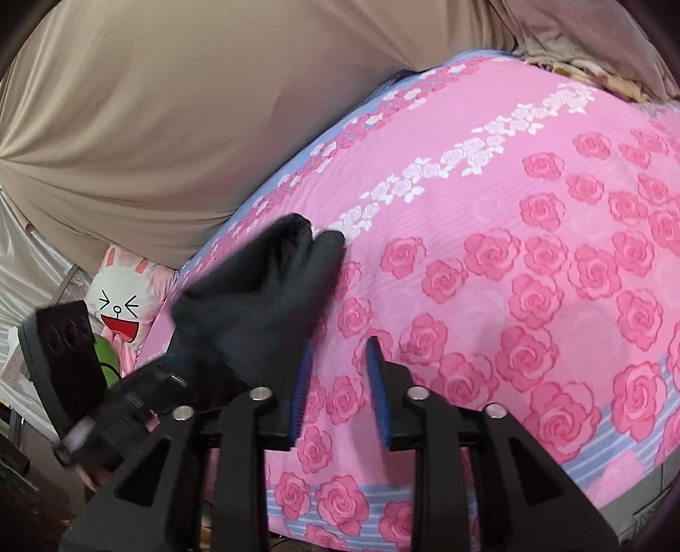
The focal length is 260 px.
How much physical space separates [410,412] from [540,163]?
19.9 cm

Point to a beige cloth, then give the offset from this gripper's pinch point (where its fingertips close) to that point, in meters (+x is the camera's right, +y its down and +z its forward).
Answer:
[170, 106], offset (-0.349, -0.392, 0.247)

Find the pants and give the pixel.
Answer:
[264,289]

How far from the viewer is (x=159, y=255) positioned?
2.663 ft

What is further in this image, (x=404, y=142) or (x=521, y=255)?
(x=404, y=142)

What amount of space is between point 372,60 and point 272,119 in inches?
9.86

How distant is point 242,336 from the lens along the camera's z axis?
0.496ft

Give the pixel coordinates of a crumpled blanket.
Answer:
[595,72]

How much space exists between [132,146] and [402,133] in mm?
596

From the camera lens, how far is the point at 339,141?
0.443 m

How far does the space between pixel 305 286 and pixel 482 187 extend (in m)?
0.155

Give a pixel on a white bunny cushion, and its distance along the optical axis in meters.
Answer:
(119, 306), 0.709 meters

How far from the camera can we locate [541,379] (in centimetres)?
8.2

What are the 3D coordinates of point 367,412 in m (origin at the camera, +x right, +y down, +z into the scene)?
(0.017, 0.077, 0.134)

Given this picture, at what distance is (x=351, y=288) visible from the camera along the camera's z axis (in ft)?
0.678

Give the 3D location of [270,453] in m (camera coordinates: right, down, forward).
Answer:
(-0.049, 0.130, 0.156)

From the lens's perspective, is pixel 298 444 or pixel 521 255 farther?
pixel 298 444

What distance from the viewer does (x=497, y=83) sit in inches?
9.18

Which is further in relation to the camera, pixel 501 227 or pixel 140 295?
pixel 140 295

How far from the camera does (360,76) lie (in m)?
0.439

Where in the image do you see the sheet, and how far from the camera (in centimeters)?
(510,255), 12.9 centimeters

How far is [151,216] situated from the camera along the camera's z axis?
63.8cm
